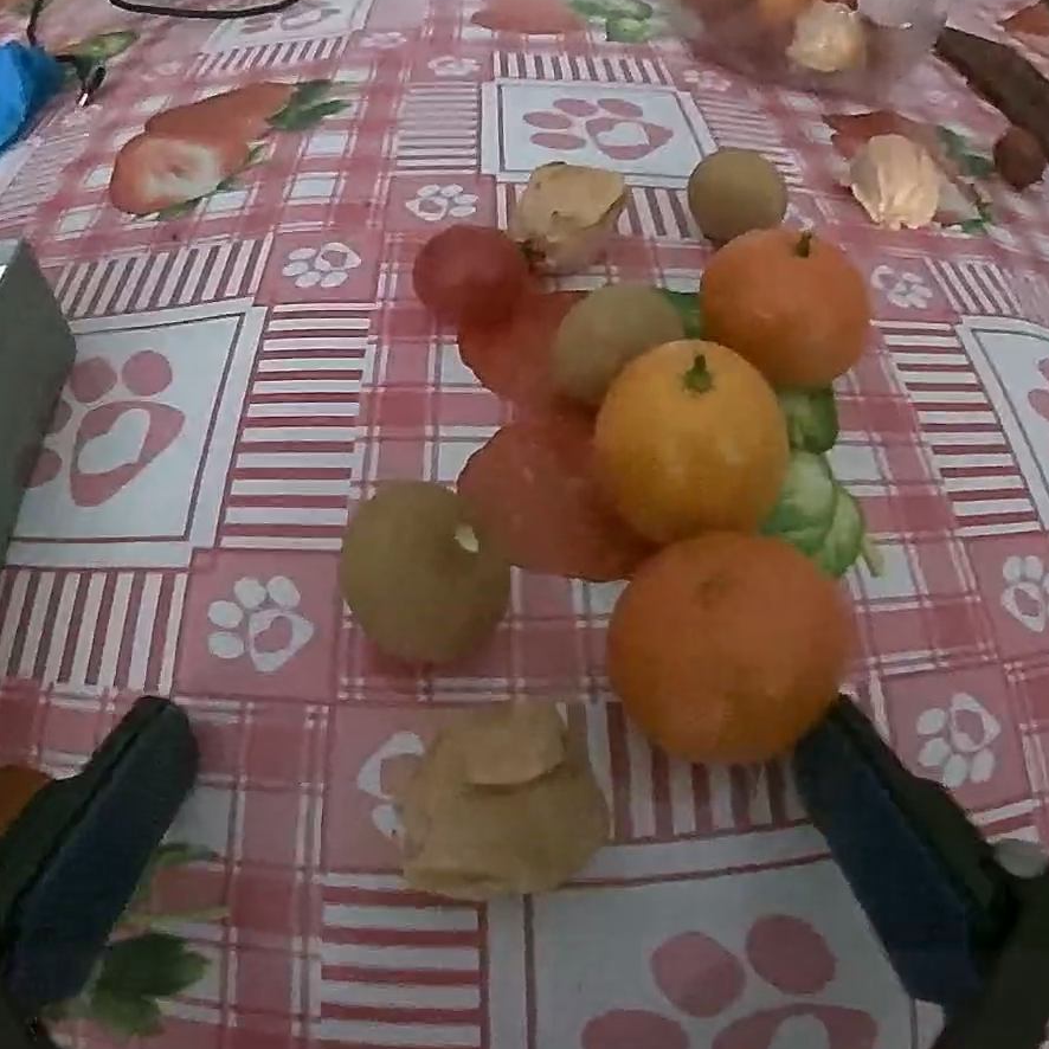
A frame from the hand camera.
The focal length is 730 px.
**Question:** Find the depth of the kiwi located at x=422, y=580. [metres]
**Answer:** Approximately 0.105 m.

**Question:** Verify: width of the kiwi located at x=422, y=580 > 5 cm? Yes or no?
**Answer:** no

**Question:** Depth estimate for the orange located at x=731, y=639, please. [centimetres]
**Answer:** The camera is 9.2 cm from the orange located at x=731, y=639.

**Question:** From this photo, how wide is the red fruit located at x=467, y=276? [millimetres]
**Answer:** I'd estimate 25 mm.

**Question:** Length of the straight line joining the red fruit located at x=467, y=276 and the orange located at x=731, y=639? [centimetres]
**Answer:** About 9.3 cm.

